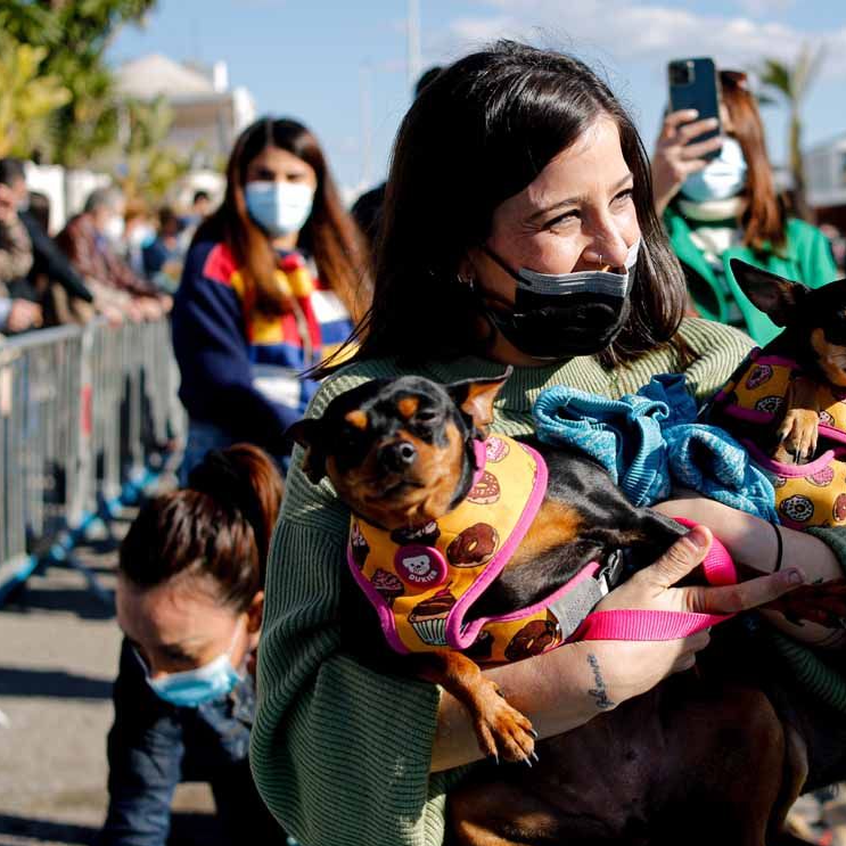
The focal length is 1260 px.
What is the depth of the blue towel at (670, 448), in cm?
193.0
